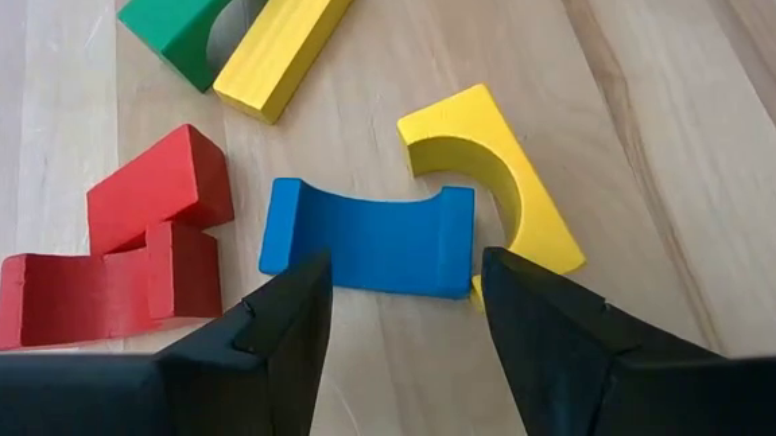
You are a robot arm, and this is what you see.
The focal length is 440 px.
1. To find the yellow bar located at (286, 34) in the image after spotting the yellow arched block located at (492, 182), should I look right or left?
left
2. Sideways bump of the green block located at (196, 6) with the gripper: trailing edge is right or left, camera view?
right
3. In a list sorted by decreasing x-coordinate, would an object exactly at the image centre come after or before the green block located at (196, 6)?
before
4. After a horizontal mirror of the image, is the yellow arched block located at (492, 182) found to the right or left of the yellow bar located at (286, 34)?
left
